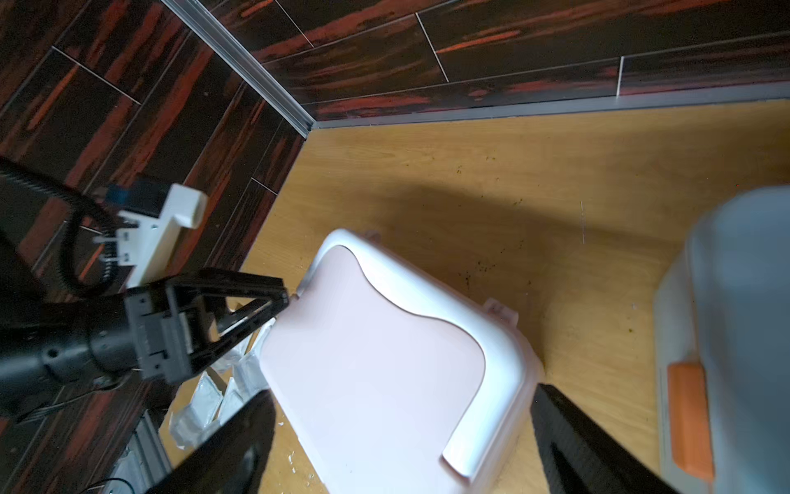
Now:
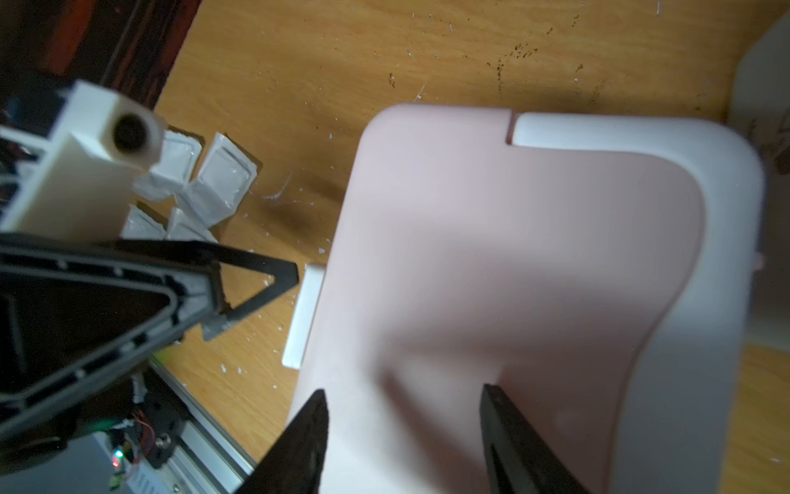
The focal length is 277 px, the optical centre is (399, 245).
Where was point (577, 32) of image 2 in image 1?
[523, 253]
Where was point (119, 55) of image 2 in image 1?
[215, 252]
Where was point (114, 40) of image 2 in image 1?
[213, 243]
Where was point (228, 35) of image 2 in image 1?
[283, 236]
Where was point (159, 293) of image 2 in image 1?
out of view
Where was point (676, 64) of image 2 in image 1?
[605, 287]
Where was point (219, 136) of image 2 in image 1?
hidden
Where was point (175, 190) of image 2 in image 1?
[235, 359]
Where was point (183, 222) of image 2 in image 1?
[237, 389]
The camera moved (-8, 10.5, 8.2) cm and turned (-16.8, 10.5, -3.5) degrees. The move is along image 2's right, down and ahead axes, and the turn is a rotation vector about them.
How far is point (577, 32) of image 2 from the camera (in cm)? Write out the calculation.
In image 1: (523, 253)
Lens distortion: small, but non-square pixels can throw off triangulation
Depth ~ 26.2 cm
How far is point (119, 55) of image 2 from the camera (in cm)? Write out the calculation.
In image 1: (215, 252)
Lens distortion: small, but non-square pixels can throw off triangulation
Depth ~ 47.3 cm
